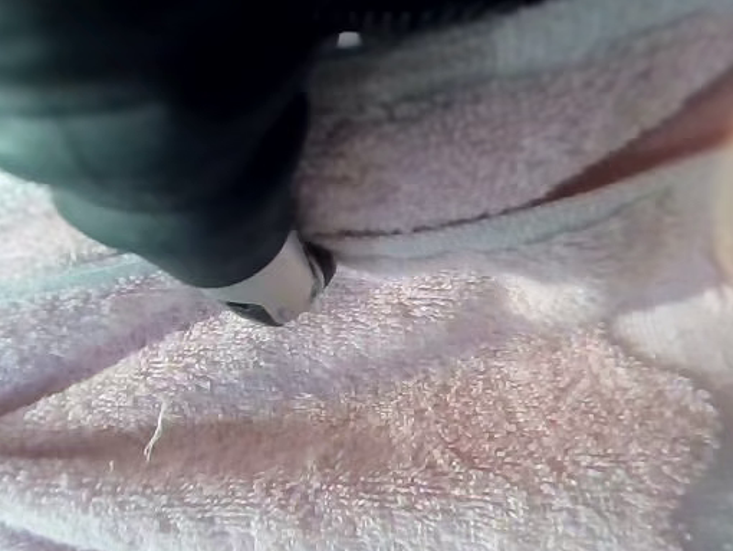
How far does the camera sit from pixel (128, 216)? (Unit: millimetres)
That's 69 millimetres.

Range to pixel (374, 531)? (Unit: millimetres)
That's 115 millimetres.

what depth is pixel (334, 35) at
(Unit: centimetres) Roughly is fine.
I'd say 10 centimetres.

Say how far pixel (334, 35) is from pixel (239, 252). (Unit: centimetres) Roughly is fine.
5 centimetres

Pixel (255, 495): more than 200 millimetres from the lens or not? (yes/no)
no

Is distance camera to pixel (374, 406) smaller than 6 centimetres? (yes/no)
no

